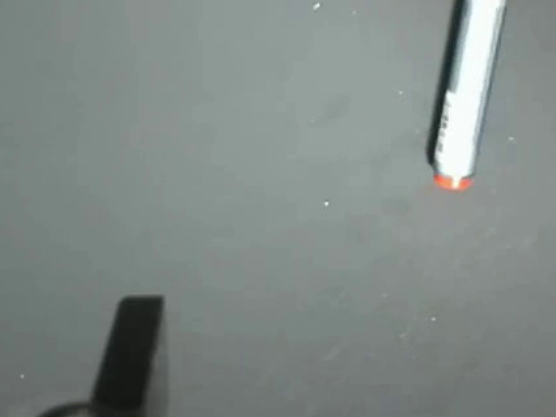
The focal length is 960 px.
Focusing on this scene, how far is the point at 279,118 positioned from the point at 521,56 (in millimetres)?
109

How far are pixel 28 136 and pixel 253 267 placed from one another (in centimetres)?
12.5

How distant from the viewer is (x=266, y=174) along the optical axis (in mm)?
445

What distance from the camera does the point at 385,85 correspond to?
426mm

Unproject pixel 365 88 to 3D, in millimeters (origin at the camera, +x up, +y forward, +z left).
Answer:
(53, 426, -38)

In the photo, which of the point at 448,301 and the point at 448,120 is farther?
the point at 448,301

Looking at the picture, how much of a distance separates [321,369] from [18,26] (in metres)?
0.233

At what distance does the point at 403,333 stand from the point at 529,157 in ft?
0.371

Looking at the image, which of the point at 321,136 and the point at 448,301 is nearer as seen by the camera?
the point at 321,136

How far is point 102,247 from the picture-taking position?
458 millimetres

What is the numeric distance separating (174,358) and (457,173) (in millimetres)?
174

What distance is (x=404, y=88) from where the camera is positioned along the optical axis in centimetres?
42.8

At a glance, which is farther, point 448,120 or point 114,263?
point 114,263

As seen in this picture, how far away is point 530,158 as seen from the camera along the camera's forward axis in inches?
17.72

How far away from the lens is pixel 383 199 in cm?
45.6

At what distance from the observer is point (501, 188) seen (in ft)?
1.500

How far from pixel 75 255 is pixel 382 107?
6.38 inches

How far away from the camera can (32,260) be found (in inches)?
18.06

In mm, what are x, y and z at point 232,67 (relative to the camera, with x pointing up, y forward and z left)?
(61, 417, 20)

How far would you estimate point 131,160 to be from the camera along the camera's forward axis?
1.431 feet

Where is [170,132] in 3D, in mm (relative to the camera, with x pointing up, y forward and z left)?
(34, 431, 48)
